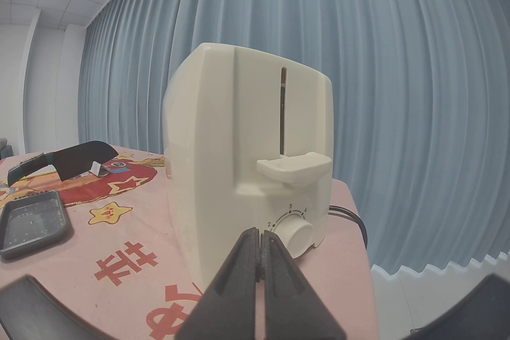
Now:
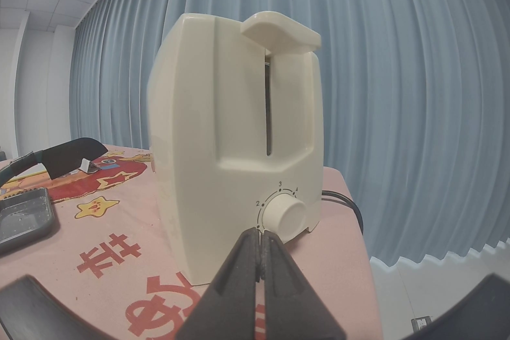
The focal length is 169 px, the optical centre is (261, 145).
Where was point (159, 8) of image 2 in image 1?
[170, 12]
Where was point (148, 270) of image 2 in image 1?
[165, 279]
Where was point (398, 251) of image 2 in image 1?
[400, 260]
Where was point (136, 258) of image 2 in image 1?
[153, 267]
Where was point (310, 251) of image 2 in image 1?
[315, 265]
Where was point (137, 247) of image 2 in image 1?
[153, 256]
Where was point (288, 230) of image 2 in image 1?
[296, 248]
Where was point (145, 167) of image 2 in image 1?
[155, 172]
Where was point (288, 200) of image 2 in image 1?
[297, 222]
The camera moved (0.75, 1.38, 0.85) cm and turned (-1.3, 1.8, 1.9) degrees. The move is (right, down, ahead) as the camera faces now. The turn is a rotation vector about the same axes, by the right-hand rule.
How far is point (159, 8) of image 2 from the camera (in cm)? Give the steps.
Match in image 1: (170, 12)
Lens distortion: too large to triangulate
Depth by eye ≈ 99.3 cm
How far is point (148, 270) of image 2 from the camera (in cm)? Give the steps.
Match in image 1: (165, 279)
Lens distortion: too large to triangulate
Depth by eye ≈ 8.8 cm
